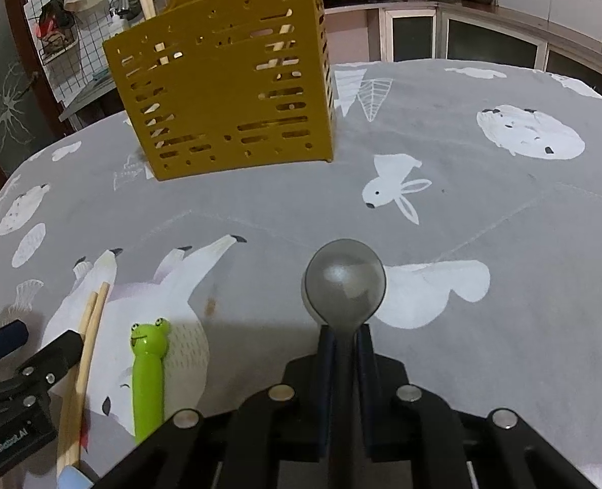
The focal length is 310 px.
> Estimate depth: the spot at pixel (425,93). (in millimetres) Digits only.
260
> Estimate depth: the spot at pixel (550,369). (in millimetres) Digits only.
93
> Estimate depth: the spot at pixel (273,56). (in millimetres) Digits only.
165
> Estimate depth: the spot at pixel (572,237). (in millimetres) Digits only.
131
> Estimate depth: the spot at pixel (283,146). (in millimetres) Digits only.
212
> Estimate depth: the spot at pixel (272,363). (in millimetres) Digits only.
126
